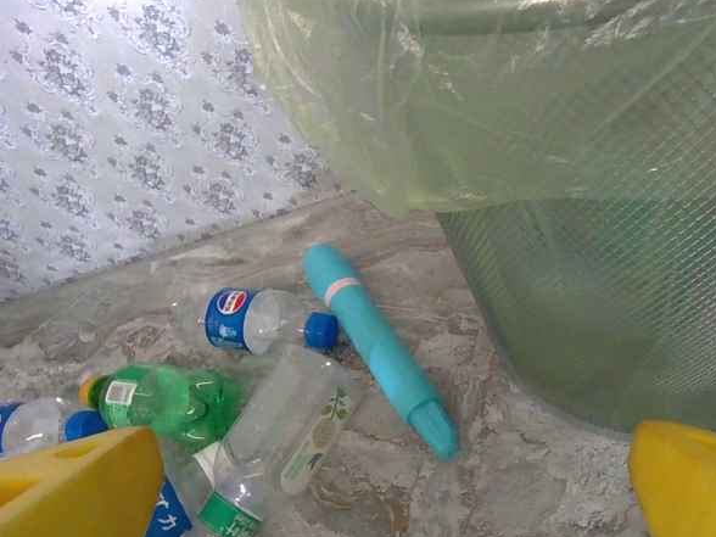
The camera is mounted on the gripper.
Q1. Are both of these false from the camera's view: 'the yellow cap at (93, 380) is right of the gripper' and 'the gripper is left of the yellow cap at (93, 380)'?
A1. Yes.

Q2. Viewed in portrait after a clockwise quarter-turn, does the green bottle at (190, 407) lie toward the bottom or top?
A2. Top.

